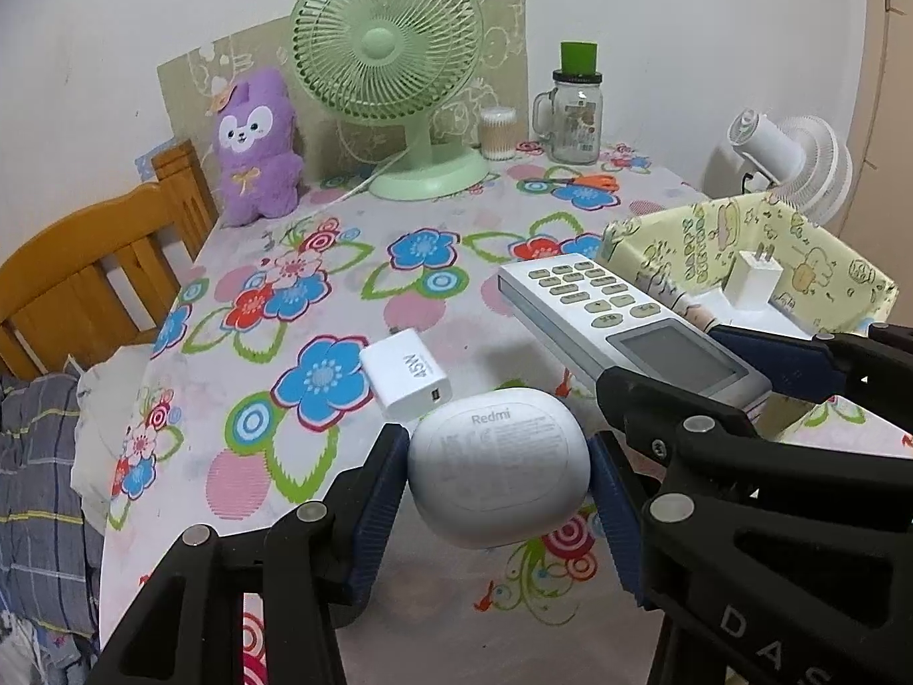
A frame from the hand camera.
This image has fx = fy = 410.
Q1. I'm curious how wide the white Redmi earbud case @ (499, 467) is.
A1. 5.0 cm

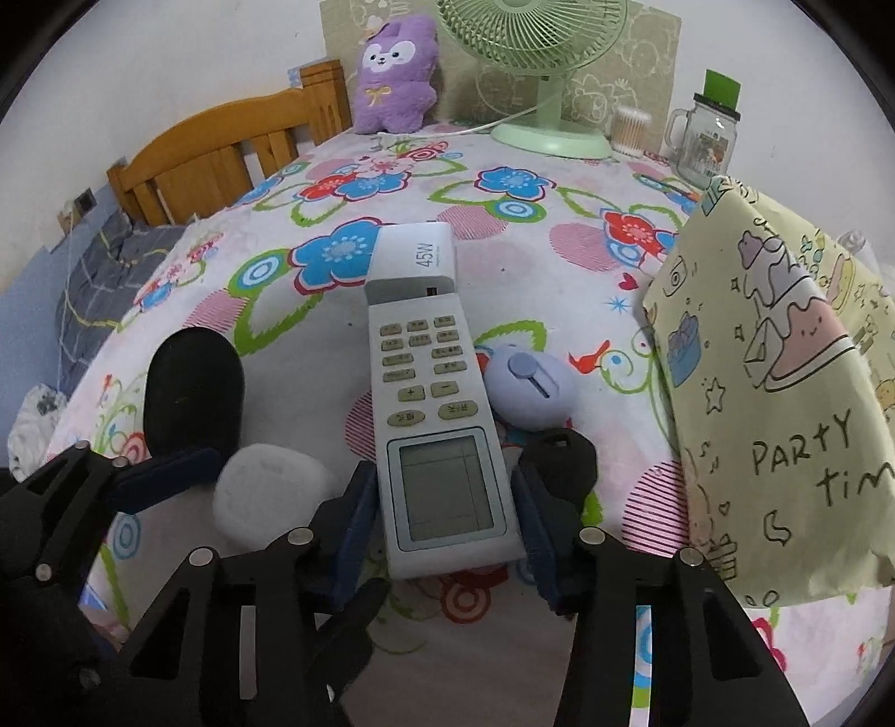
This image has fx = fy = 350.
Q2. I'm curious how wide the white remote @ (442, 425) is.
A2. 4.2 cm

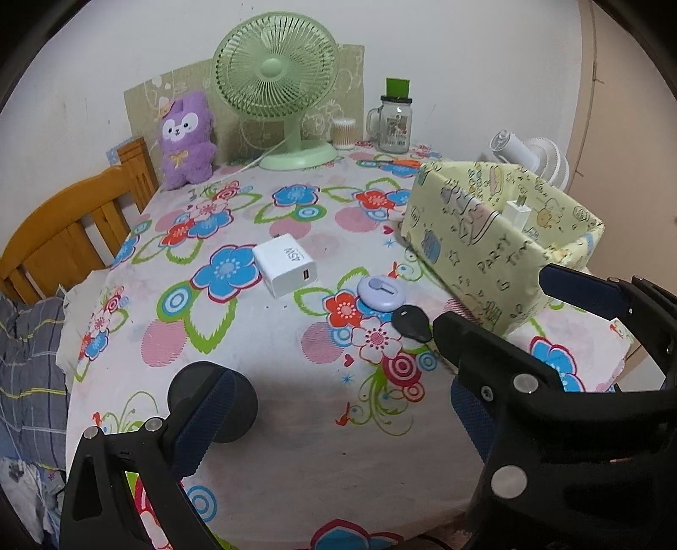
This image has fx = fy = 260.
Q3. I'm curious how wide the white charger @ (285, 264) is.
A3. 4.7 cm

